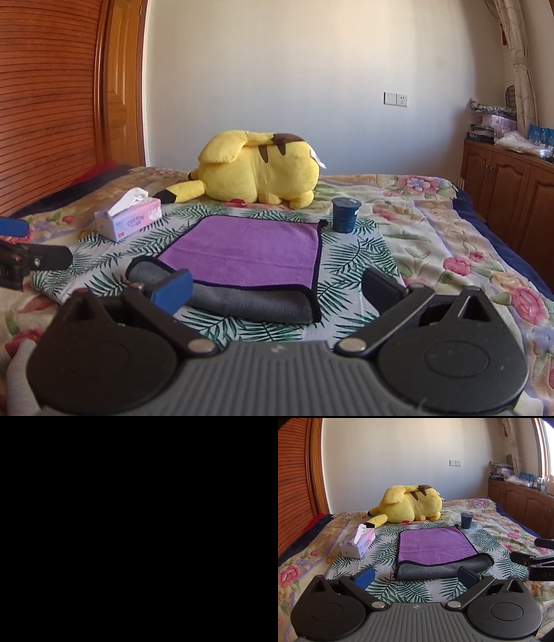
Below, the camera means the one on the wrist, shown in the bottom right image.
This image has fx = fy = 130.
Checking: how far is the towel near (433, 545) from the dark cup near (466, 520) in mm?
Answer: That's roughly 237 mm.
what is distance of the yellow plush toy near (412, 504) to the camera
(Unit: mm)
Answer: 728 mm from the camera.
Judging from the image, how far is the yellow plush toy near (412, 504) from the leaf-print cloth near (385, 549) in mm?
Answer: I'd say 358 mm.
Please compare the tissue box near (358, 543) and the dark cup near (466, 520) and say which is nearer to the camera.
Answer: The tissue box is closer to the camera.
